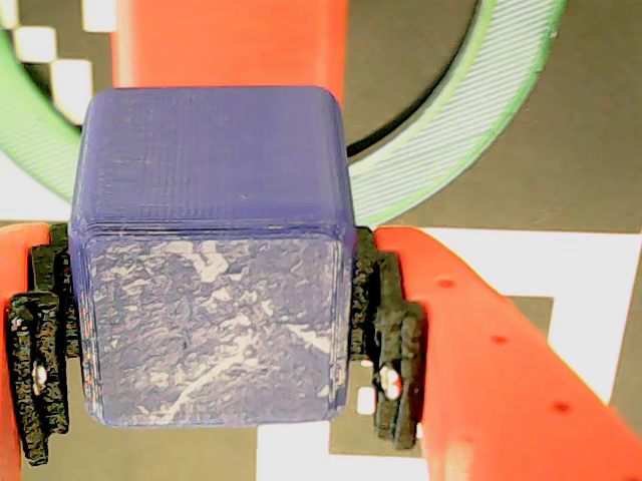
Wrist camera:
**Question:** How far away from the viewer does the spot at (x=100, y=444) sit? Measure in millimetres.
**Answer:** 116 millimetres

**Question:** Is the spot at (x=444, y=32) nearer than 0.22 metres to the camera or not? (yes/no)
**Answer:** yes

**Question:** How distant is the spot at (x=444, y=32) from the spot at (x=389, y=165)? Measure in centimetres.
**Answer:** 2.0 centimetres

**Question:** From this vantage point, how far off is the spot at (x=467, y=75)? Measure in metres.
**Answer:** 0.090 metres

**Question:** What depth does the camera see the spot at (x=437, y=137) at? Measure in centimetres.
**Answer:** 9.4 centimetres

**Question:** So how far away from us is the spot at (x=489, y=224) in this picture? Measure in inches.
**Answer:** 4.0 inches

